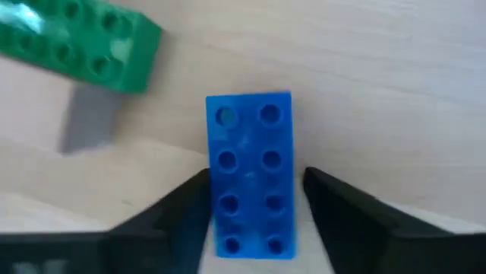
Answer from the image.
What is the true length of the blue studded plastic brick, not its size in pixels?
A. 63 mm
B. 167 mm
C. 271 mm
D. 103 mm

A

What's the blue studded plastic brick's width?
A. 31 mm
B. 5 mm
C. 17 mm
D. 9 mm

A

